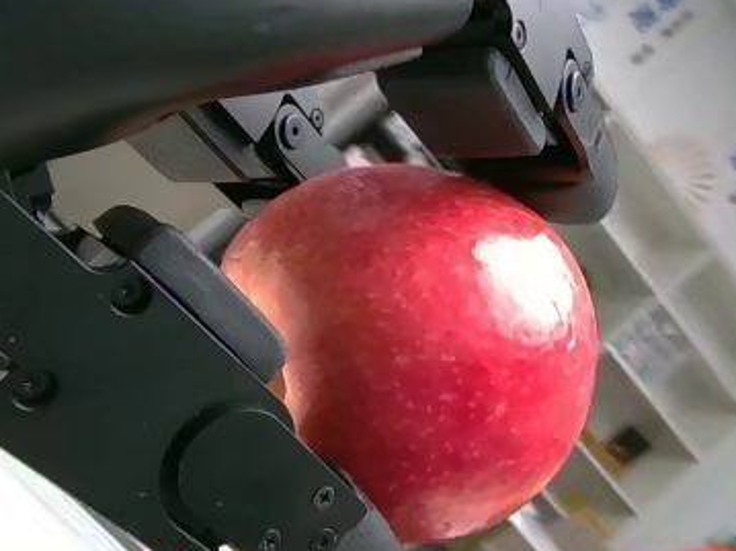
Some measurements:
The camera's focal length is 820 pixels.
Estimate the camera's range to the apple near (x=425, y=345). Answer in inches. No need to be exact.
Estimated at 5 in.
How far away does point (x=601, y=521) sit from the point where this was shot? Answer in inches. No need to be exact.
158 in.
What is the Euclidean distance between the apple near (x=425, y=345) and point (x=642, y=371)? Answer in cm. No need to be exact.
Approximately 403 cm.
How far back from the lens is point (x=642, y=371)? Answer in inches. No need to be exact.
The camera is 153 in from point (x=642, y=371).
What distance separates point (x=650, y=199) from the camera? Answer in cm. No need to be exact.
That's 373 cm.
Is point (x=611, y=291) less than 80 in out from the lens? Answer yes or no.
no
